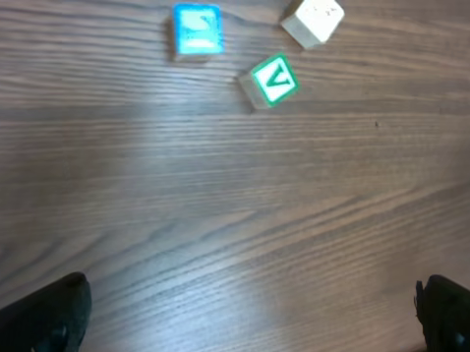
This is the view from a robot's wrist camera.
(1) Suppose the white block at column 311, row 24 and the blue block at column 199, row 35 swapped spots. In the image, which side of the white block at column 311, row 24 would the blue block at column 199, row 35 then be on: right or left? Return JSON.
Solution: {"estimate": "right"}
(2) In standard image coordinates, is the x value of the white block at column 311, row 24 greater than half the image width? Return JSON.
Solution: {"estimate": "yes"}
